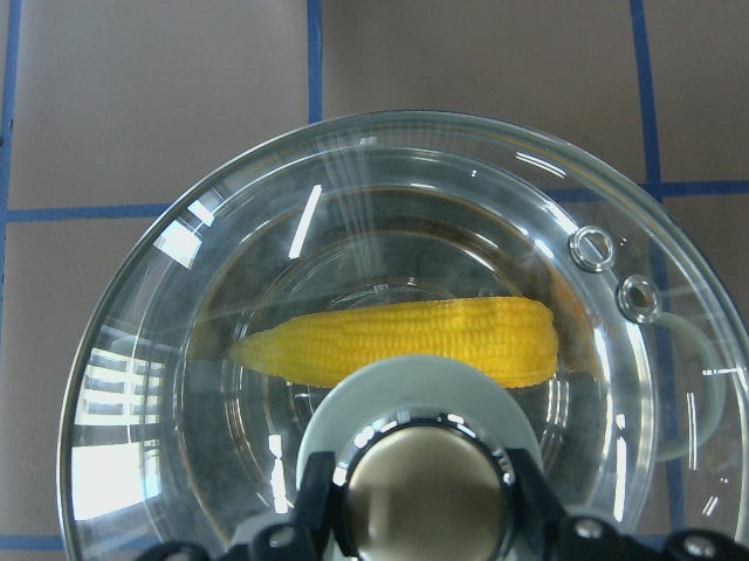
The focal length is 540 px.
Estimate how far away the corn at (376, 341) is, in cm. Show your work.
True span ≈ 15.2 cm
Opposite edges: (238, 341), (556, 341)
Apparent span = 556 - 238 = 318 px
Distance from the camera = focal length * true span / apparent span = 540 * 15.2 / 318 = 25.8 cm
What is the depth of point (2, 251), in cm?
40.7
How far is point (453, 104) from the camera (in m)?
0.395
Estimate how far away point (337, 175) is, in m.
0.223
